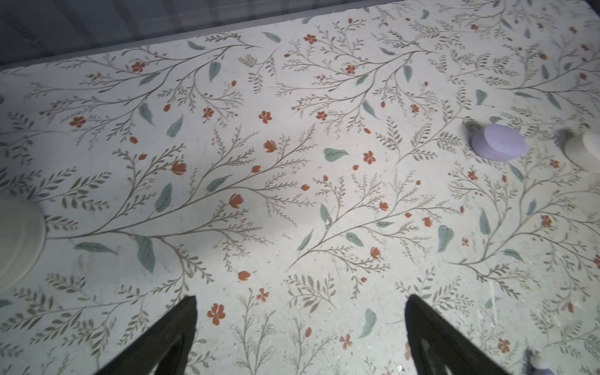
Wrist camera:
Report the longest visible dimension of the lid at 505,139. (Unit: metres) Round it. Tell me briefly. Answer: In real life, the lid at 505,139 is about 0.06 m long.
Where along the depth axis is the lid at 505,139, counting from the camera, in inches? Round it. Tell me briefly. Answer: Along the camera's viewing axis, the lid at 505,139 is 11 in out.
